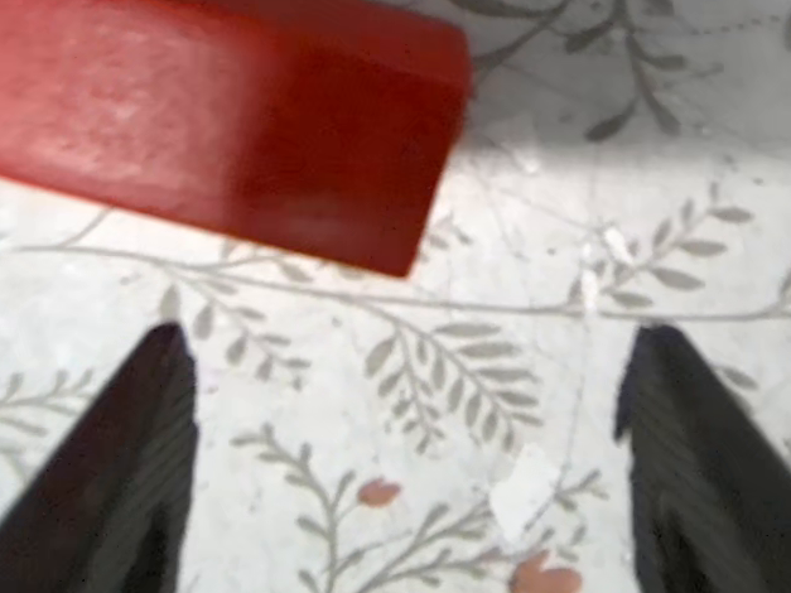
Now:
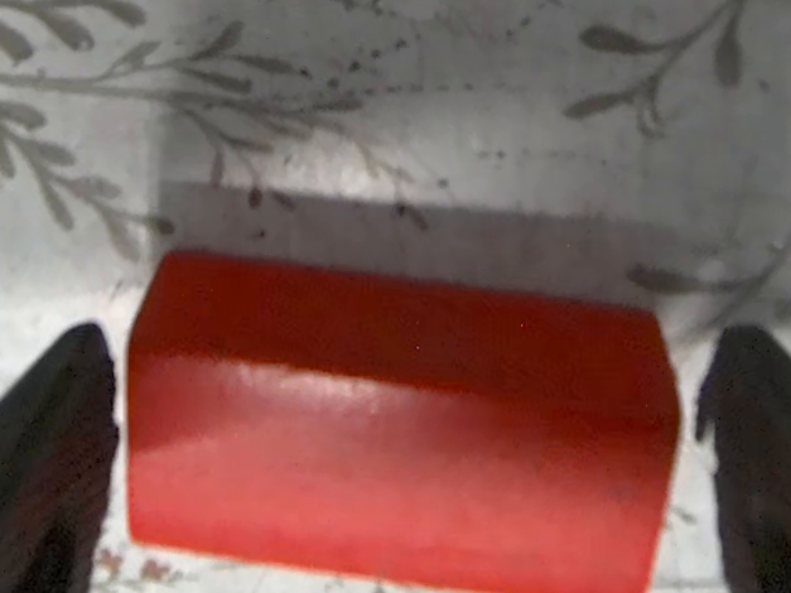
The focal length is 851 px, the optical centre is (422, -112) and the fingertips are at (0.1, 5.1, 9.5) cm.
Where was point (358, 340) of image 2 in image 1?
out of view
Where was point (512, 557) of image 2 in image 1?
[299, 210]
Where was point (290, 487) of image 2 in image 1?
[103, 119]
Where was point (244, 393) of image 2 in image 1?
[73, 21]
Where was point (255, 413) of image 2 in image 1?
[80, 40]
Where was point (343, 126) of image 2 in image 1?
out of view
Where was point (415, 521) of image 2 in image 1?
[214, 165]
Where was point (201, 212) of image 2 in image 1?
out of view
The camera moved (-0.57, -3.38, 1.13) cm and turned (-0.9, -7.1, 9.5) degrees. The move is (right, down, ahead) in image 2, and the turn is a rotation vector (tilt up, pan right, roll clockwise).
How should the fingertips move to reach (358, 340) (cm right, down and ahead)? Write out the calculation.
Match in image 1: out of view, so can't triangulate
Depth ~ 9.4 cm
Right of the camera ~ -0.7 cm
Down from the camera ~ 4.7 cm
From the fingertips = (right, down, depth) - fingertips = (-0.7, 4.7, 9.4) - (0.1, 5.1, 9.5) = (-0.8, -0.4, -0.1) cm
Is that point where the fingertips would close? yes
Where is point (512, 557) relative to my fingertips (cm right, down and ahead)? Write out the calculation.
Match in image 1: (299, 210)
Lens distortion: small
With the camera's turn undone = (299, 210) rotated by (0.9, 7.1, -9.5) degrees = (458, 200)
Disparity in y = 200 - 557 = -357 px
Pixels from centre = 200 - (-112) = 312 px
Depth = (focal length * move down - pixels from centre * move ahead) / disparity = (851 * (-3.38) - 312 * 1.13) / (-357) = (-2876.38 - 352.56) / (-357) = -3228.94 / (-357) = 9.0 cm
Right of the camera ~ 1.0 cm
Down from the camera ~ 6.7 cm
From the fingertips = (right, down, depth) - fingertips = (1.0, 6.7, 9.0) - (0.1, 5.1, 9.5) = (0.9, 1.6, -0.5) cm
Is that point where the fingertips would close? maybe
